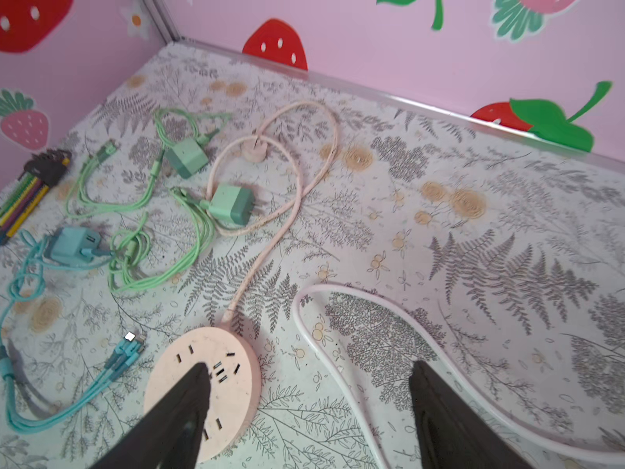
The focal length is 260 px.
Depth estimate for the surface at x=294, y=383, please.

The depth of the surface at x=294, y=383 is 26.0 cm.

Depth estimate for the surface at x=458, y=348, please.

The depth of the surface at x=458, y=348 is 25.6 cm.

Depth estimate for the surface at x=82, y=375, please.

The depth of the surface at x=82, y=375 is 28.7 cm.

Depth estimate for the surface at x=113, y=420, please.

The depth of the surface at x=113, y=420 is 26.5 cm.

Depth estimate for the surface at x=408, y=440, please.

The depth of the surface at x=408, y=440 is 23.3 cm.

Depth estimate for the surface at x=580, y=125, please.

The depth of the surface at x=580, y=125 is 32.9 cm.

Work out how far the surface at x=446, y=349 is from the camera's viewpoint.

The z-distance from the camera to the surface at x=446, y=349 is 25.7 cm.

If I drew a straight line from the surface at x=580, y=125 to the surface at x=458, y=348, how long would it be?

The Euclidean distance from the surface at x=580, y=125 to the surface at x=458, y=348 measures 31.2 cm.

